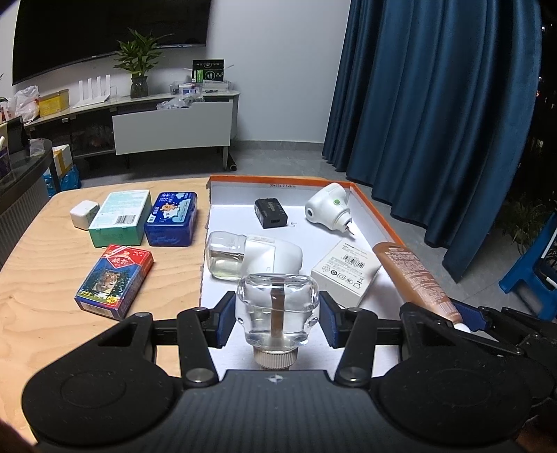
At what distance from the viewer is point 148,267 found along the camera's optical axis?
0.872ft

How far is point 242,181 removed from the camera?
0.38 metres

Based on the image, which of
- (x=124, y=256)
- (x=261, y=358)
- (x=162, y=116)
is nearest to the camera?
(x=261, y=358)

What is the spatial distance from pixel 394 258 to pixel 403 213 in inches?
45.45

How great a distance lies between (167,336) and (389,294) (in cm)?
25.9

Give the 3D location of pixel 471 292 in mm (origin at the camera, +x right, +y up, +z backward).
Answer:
(820, -225, -862)

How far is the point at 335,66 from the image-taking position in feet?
4.97

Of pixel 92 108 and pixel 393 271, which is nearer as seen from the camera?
pixel 393 271

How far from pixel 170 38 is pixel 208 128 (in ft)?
2.32

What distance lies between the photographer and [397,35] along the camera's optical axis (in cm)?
98.0

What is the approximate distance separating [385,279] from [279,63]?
5.495 feet

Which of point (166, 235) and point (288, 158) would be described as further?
point (288, 158)

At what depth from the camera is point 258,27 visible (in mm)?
1247

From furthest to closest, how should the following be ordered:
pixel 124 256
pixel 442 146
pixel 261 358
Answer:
pixel 442 146 > pixel 124 256 > pixel 261 358

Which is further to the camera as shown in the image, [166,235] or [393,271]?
[166,235]

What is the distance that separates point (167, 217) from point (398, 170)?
50.20 inches

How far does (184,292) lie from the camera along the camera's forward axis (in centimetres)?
25.6

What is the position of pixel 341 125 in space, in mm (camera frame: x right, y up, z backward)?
(420, 753, -1573)

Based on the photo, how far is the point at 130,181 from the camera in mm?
1248

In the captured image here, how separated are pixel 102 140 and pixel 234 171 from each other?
821 millimetres

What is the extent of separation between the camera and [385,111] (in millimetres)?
1264

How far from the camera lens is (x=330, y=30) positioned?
133.2cm

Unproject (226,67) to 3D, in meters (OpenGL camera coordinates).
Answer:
(-0.332, 1.107, -1.387)
